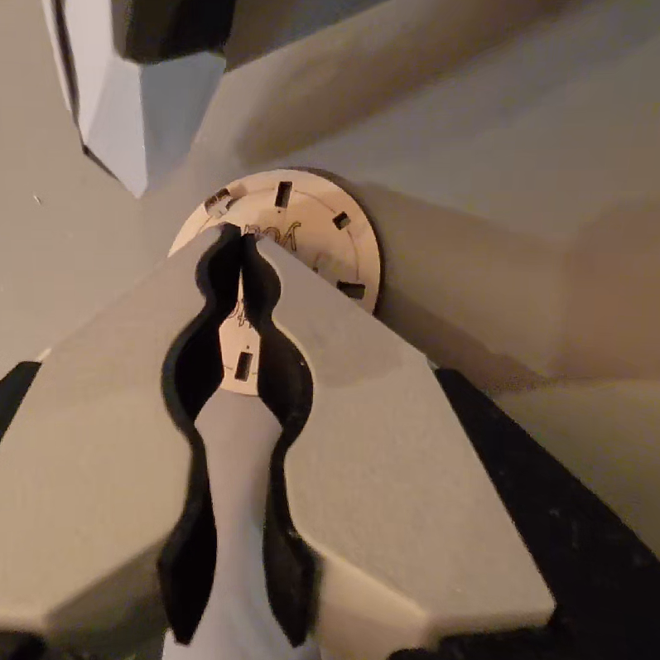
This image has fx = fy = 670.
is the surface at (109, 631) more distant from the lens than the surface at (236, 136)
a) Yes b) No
b

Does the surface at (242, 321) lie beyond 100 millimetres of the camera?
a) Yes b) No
a

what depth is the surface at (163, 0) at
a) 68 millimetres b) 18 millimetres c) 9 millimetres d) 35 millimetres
a

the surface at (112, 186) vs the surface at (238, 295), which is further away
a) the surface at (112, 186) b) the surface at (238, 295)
a

